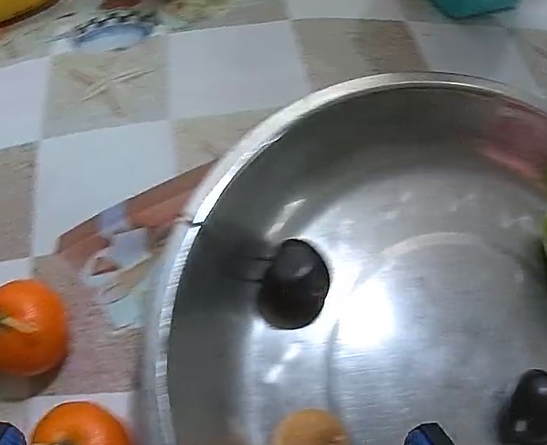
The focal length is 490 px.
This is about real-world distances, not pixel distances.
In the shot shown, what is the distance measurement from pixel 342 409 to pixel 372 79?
0.132 m

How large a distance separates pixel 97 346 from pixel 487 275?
166mm

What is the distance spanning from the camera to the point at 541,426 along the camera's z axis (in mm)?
150

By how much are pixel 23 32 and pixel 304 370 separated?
261 mm

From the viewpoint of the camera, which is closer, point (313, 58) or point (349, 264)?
point (349, 264)

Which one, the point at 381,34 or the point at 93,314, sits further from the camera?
the point at 381,34

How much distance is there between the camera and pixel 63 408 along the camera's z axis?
0.490 ft

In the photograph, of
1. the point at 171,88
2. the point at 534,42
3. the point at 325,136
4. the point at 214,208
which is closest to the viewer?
the point at 214,208

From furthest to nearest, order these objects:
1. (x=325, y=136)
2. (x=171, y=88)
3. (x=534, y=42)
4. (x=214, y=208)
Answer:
(x=534, y=42) > (x=171, y=88) > (x=325, y=136) > (x=214, y=208)

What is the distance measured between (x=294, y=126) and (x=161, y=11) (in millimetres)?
137

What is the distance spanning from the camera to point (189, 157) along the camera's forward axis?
220 mm

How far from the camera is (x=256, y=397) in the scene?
172 mm

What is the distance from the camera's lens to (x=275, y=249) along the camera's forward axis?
0.635 ft

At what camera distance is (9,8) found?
261 millimetres

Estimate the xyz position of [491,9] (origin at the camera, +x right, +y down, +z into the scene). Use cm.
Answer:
(13.8, -13.6, 26.7)

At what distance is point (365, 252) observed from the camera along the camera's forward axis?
0.200 meters

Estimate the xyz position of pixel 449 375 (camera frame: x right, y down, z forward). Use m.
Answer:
(0.071, 0.058, 0.178)

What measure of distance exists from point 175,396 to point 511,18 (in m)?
0.296

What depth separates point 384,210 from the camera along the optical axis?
0.207 metres

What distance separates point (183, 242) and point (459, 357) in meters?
0.116

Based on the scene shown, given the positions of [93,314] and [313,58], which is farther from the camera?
[313,58]

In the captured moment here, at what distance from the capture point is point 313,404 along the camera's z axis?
0.173 meters

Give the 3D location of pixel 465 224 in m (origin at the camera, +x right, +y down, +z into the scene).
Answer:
(0.085, -0.001, 0.206)
